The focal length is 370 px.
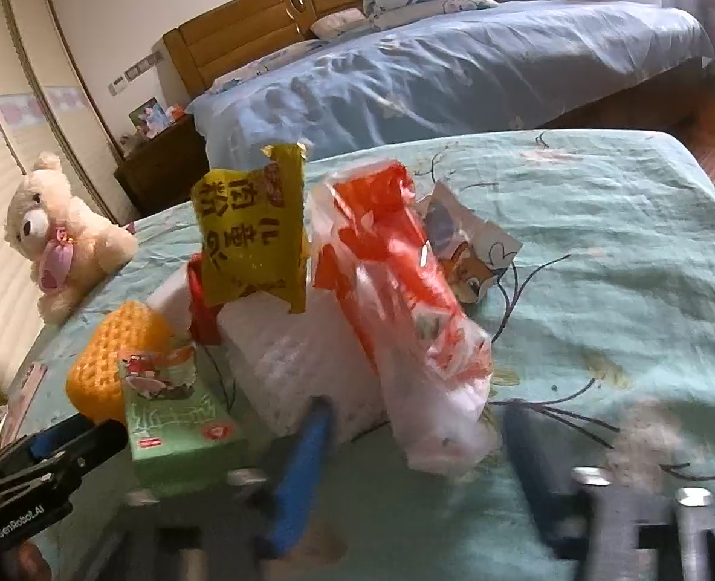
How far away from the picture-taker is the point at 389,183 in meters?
0.13

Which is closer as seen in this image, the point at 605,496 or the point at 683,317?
the point at 605,496

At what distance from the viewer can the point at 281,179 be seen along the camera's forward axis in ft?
0.38

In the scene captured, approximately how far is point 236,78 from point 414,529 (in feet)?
7.19

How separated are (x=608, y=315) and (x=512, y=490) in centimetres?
8.6

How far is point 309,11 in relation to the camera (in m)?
1.98

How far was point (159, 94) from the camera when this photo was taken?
1902mm

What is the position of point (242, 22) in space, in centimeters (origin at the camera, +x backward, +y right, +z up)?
(-185.2, -80.8, 170.4)

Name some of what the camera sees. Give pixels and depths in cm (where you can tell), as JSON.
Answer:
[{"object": "orange net", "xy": [110, 359]}, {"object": "orange-and-white plastic bag", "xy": [407, 280], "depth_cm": 10.8}]

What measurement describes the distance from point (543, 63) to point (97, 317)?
2.648ft

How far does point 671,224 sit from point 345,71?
20.08 inches

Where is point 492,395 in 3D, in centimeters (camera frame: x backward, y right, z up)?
(-13.2, 5.1, -4.0)

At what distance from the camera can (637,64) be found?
0.64 m

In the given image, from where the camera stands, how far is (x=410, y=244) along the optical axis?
0.12 metres

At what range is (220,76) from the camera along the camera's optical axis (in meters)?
1.96

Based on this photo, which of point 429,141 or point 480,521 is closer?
point 480,521

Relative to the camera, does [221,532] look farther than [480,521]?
No

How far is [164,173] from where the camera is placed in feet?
6.32
